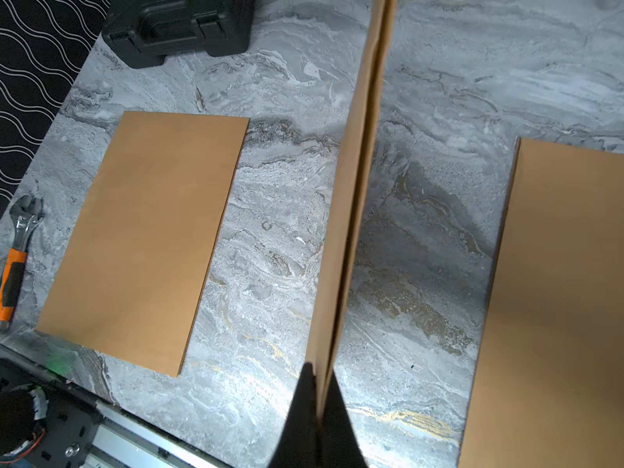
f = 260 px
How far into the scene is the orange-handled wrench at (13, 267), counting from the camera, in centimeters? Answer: I'd estimate 41.2cm.
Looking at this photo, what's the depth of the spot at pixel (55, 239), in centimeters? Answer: Depth: 42.2cm.
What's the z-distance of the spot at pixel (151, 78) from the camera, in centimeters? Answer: Somewhere near 47.0cm.
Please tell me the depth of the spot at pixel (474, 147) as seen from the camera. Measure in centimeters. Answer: Estimated at 31.6cm.
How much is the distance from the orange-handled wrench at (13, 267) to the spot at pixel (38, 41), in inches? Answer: Approximately 16.0in.
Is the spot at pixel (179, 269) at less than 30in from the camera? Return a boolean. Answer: true
